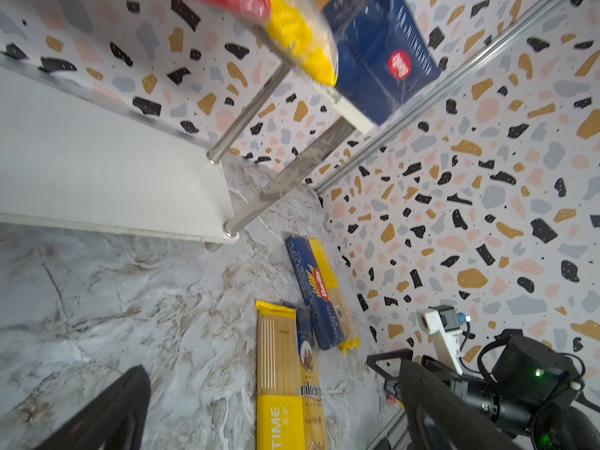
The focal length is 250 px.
(1) From the camera, how far is point x=476, y=49, in mm?
Solution: 722 mm
(2) Could you estimate how far point x=413, y=46 is from the camera, in mm?
Solution: 228 mm
(3) If I'm looking through this camera, how far away is point x=470, y=136, in mm?
Solution: 781 mm
(4) Which object has the greater depth, point x=123, y=409 or point x=51, y=158?
Solution: point x=51, y=158
(5) Camera distance of point x=265, y=97, in mm?
Solution: 435 mm
(6) how far apart point x=470, y=136 and point x=123, y=409
In mm, please.
Solution: 933 mm
